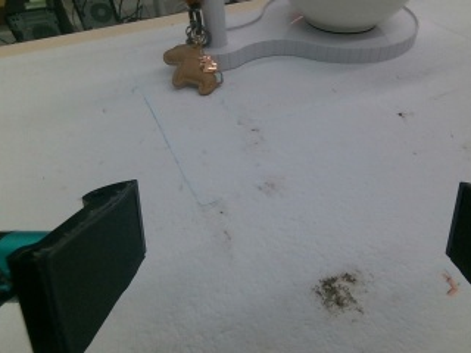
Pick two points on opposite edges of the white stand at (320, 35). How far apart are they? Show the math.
Real size ≈ 20.1 cm
Edges: (212, 35), (415, 35)
Apparent size = 415 - 212 = 203 px
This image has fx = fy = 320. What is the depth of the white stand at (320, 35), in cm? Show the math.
Depth = focal length · real size / apparent size = 320 · 20.1 / 203 = 31.7 cm
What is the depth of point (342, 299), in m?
0.150
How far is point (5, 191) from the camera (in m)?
0.193
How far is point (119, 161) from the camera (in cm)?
21.1
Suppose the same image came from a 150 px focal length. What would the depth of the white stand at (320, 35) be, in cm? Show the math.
Depth = focal length · real size / apparent size = 150 · 20.1 / 203 = 14.9 cm
